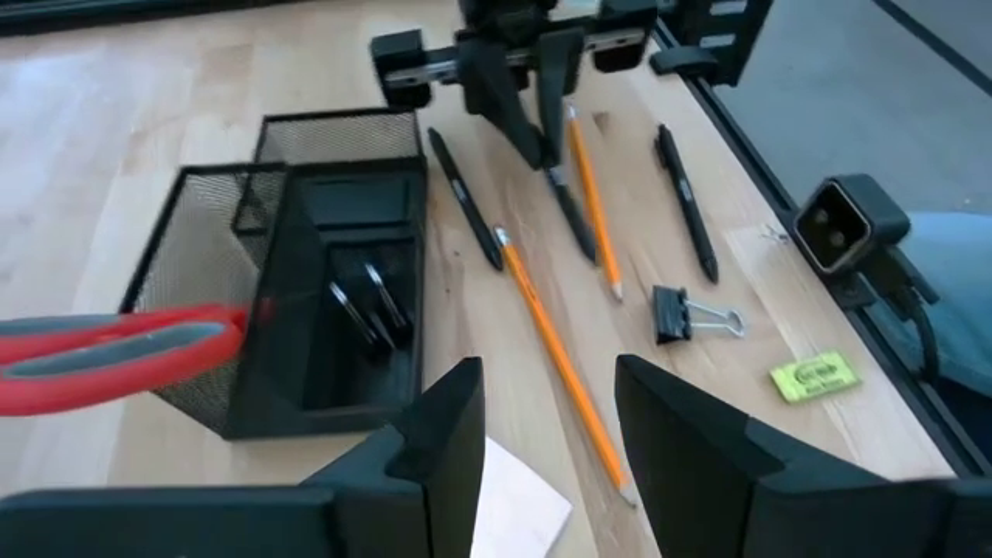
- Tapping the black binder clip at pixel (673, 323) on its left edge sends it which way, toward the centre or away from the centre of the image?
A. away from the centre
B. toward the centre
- A
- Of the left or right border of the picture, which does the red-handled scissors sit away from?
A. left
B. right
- B
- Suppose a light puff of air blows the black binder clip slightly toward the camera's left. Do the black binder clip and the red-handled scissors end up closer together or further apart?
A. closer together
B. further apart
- A
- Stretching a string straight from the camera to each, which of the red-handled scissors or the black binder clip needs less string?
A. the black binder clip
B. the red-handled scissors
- B
